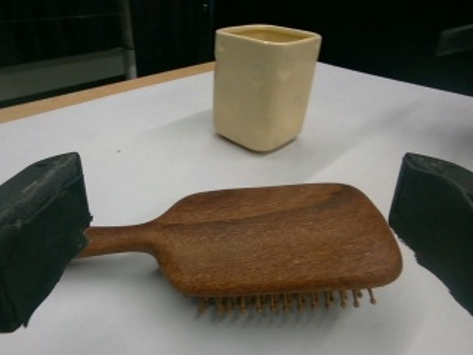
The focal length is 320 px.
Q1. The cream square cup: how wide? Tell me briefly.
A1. Just about 9.8 centimeters.

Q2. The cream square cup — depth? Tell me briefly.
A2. 27.5 centimeters, roughly.

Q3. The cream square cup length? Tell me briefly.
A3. 13.8 centimeters, roughly.

